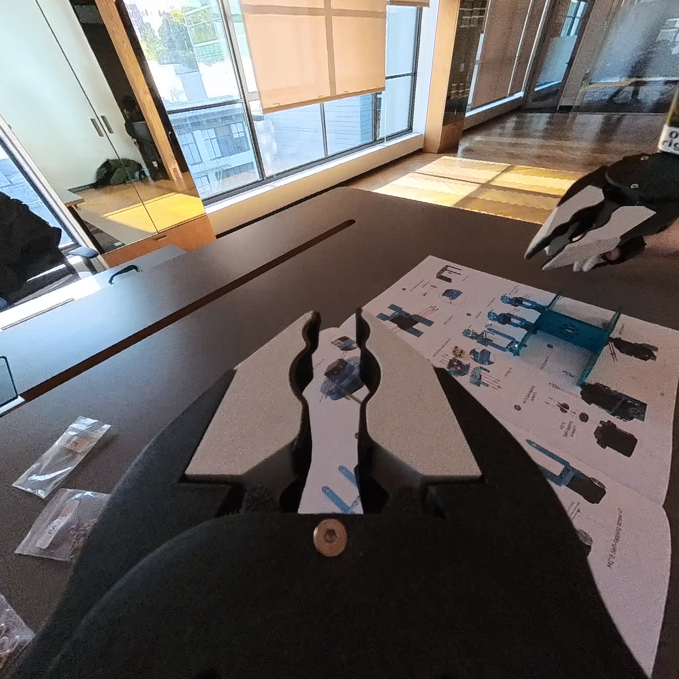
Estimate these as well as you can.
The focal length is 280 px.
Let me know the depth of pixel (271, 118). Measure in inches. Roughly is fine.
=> 139 inches
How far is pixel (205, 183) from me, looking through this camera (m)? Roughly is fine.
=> 3.30 metres
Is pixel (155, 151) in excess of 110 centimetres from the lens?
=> Yes
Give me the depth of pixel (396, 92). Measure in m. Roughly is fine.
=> 4.90 metres
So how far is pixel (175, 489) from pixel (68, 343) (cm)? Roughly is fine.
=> 42 centimetres
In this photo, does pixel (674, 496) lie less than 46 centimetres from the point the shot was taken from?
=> Yes
